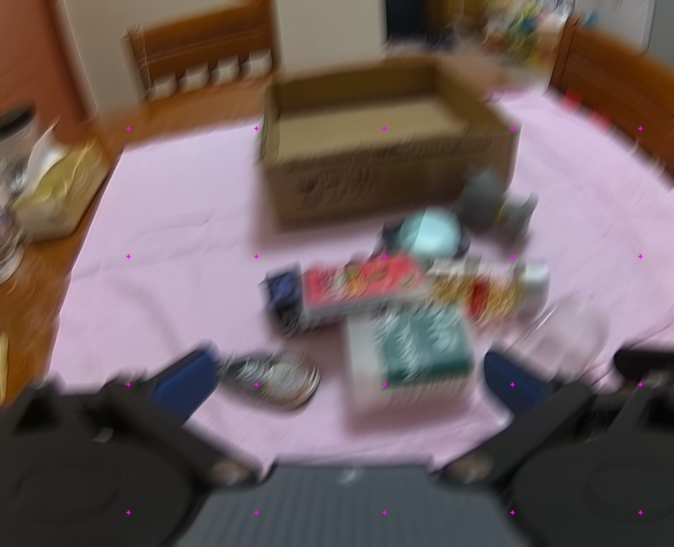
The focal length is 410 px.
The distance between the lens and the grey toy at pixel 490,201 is 34.2 cm.
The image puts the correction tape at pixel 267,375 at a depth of 27.5 cm.
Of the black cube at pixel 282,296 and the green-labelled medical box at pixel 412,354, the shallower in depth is the green-labelled medical box.
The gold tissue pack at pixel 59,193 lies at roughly 41.1 cm from the camera.
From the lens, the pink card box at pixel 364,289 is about 26.9 cm away.
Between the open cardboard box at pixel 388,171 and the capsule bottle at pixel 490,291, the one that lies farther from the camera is the open cardboard box.
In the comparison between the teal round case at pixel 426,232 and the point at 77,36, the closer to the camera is the teal round case at pixel 426,232.
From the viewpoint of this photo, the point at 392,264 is 29.4 cm away.
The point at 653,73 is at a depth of 44.7 cm.
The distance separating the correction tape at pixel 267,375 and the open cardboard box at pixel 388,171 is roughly 21.1 cm.
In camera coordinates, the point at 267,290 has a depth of 30.8 cm.
